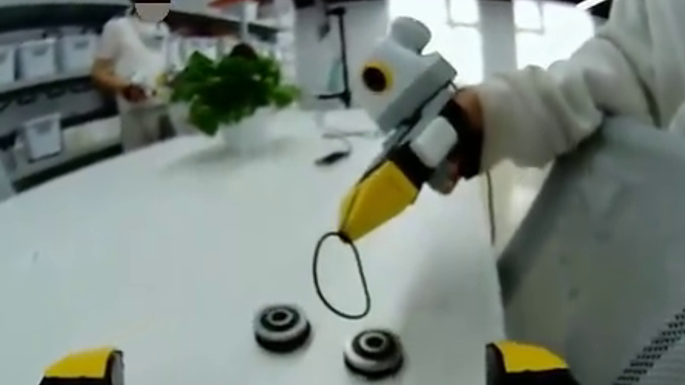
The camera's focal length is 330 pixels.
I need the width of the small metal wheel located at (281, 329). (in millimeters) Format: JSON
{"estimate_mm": 43}
